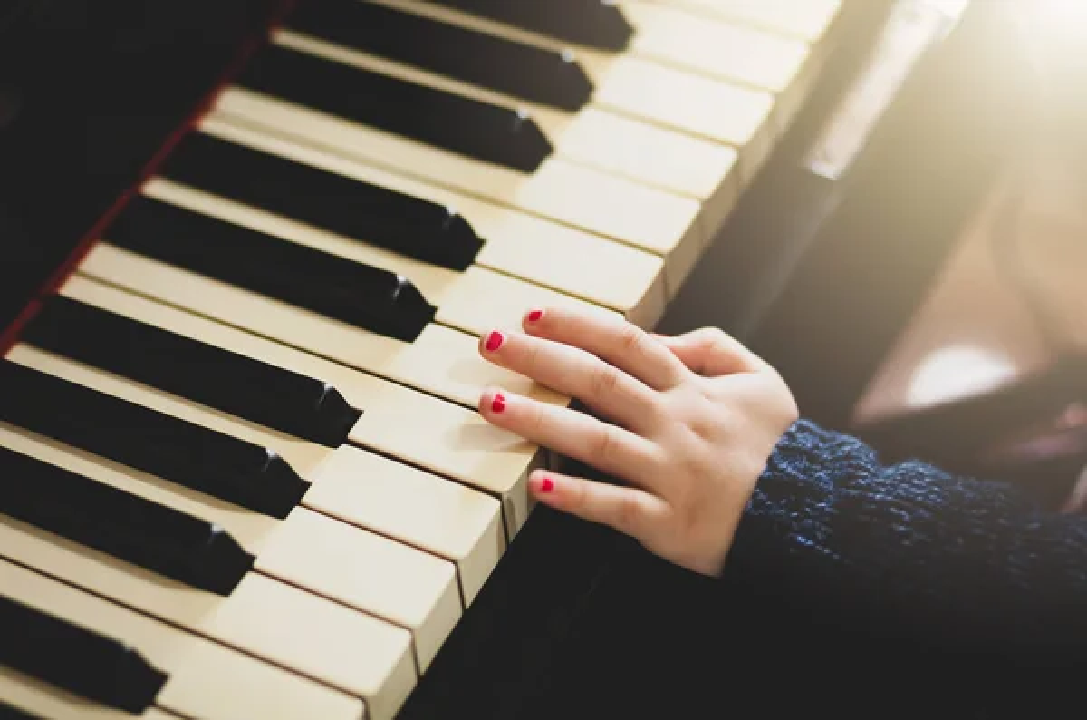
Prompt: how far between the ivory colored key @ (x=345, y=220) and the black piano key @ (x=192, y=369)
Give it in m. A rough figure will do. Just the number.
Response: 0.07

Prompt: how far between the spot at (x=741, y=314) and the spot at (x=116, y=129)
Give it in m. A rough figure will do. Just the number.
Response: 0.20

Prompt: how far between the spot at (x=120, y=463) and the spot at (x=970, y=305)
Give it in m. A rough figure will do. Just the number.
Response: 0.28

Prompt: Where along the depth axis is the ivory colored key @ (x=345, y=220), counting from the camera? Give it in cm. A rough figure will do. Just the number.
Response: 55

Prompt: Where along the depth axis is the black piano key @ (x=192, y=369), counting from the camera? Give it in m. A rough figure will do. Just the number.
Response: 0.52

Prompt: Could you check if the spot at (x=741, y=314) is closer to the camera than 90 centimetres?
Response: yes

